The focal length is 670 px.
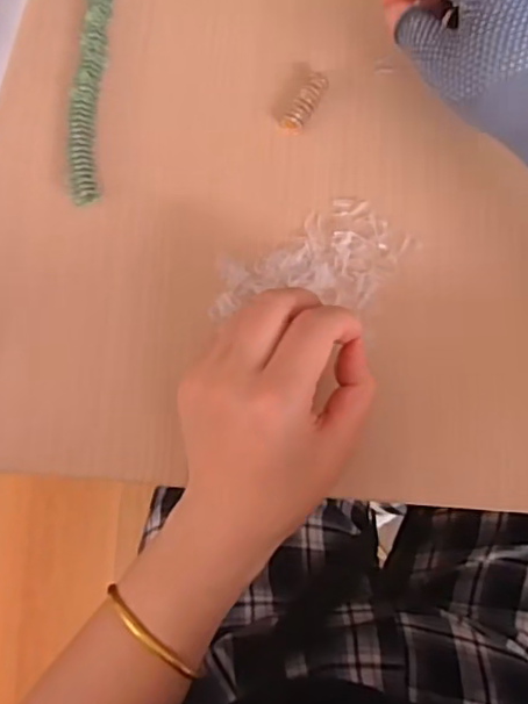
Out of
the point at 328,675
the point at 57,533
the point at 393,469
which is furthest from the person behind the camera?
the point at 57,533

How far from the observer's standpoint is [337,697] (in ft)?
1.403

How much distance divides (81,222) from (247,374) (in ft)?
0.493

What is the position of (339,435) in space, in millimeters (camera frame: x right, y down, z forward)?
(35, 37, 320)

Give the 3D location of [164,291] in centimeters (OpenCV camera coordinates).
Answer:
(-5.6, -3.6, 37.3)

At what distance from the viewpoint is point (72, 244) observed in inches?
14.77

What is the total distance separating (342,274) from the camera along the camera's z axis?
1.220 feet

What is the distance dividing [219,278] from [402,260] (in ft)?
0.345

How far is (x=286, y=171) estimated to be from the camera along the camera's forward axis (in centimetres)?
38.7

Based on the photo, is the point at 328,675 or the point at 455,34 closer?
the point at 455,34

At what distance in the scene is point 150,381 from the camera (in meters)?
0.366

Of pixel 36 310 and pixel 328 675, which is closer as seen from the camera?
pixel 36 310

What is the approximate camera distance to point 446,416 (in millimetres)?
378

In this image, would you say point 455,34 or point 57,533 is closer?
point 455,34

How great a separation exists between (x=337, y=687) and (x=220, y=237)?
0.930 feet

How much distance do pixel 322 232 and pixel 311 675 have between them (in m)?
0.276

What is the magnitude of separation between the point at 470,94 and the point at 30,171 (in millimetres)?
244

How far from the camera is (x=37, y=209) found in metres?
0.377

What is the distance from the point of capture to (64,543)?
0.995m

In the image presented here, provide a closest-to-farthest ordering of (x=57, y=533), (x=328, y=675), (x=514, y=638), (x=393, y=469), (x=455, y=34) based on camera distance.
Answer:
(x=455, y=34) → (x=393, y=469) → (x=328, y=675) → (x=514, y=638) → (x=57, y=533)

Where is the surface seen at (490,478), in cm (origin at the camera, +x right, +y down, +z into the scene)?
(12.0, 6.5, 37.1)

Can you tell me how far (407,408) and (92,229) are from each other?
0.203m

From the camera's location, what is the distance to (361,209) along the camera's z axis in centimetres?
38.4
